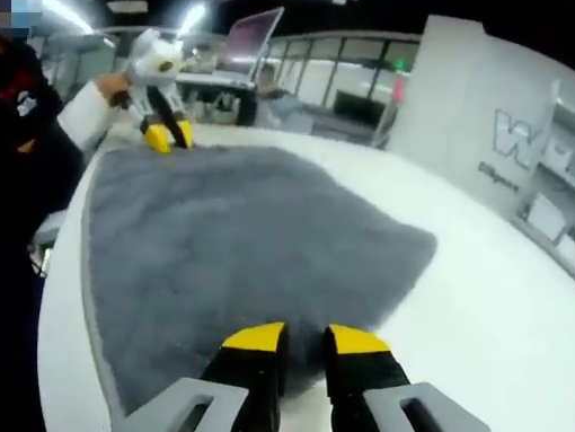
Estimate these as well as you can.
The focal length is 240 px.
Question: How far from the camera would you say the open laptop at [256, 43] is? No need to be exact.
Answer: 54 centimetres

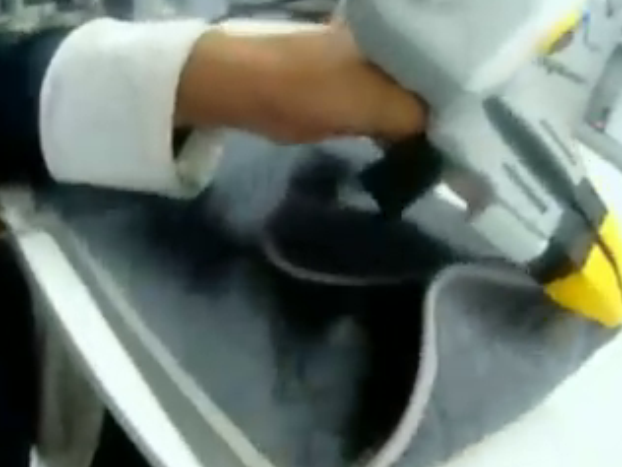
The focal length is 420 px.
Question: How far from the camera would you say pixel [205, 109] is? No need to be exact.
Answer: 18 centimetres

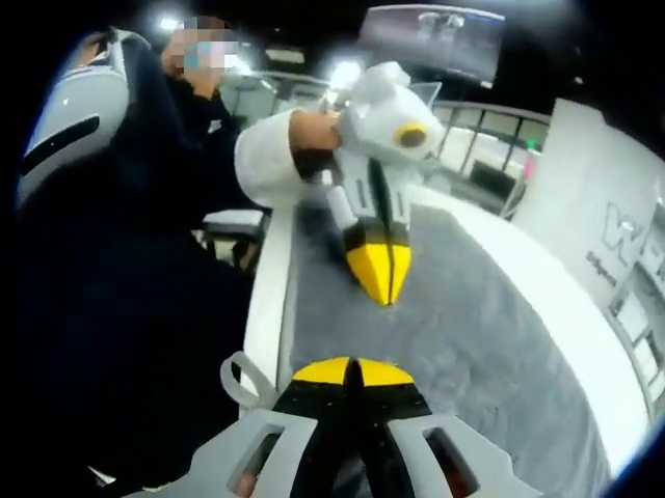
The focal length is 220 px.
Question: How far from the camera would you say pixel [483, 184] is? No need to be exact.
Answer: 296 centimetres

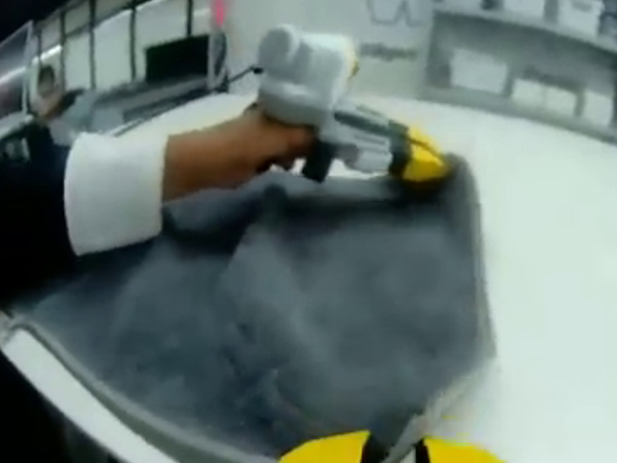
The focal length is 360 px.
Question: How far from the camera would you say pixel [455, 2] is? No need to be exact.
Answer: 180 centimetres

